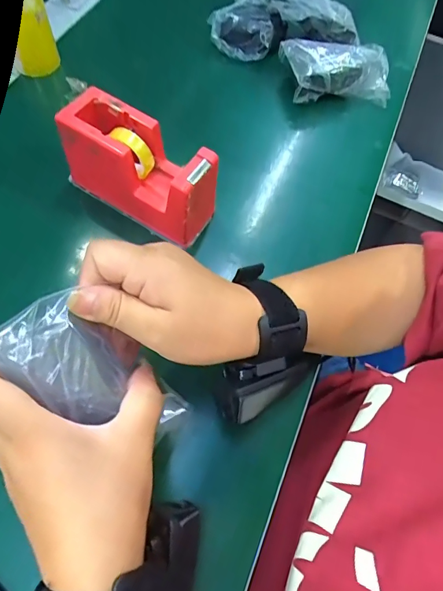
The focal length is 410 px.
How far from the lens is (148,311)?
21.6 centimetres

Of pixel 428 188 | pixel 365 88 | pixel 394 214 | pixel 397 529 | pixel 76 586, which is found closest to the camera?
pixel 76 586

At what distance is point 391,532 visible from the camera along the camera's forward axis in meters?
0.20

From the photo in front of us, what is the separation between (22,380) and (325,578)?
0.18m

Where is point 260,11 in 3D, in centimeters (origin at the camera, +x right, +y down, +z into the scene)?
(4.6, -33.5, 47.9)

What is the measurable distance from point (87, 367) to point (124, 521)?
0.255ft

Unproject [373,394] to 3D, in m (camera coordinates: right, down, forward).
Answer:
(0.103, 0.067, 0.273)

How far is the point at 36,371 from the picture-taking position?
0.693 feet

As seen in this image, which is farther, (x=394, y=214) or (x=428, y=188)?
(x=428, y=188)

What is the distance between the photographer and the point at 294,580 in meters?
0.22

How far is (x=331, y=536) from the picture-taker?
0.740 ft

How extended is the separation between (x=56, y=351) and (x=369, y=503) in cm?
18.9

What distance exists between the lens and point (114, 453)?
203 mm

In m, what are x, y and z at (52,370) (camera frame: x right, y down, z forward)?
(-0.088, 0.039, 0.213)

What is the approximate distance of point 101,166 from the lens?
335 mm

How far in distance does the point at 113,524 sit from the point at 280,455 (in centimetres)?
14.6

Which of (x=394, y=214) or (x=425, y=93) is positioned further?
(x=425, y=93)

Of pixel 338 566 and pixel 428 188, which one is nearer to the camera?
pixel 338 566

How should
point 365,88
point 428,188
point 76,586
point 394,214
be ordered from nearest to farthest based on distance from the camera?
point 76,586
point 365,88
point 394,214
point 428,188

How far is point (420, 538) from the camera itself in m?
0.19

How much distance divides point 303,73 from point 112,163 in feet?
0.81

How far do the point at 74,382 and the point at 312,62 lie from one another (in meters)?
0.41

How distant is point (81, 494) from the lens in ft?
0.63
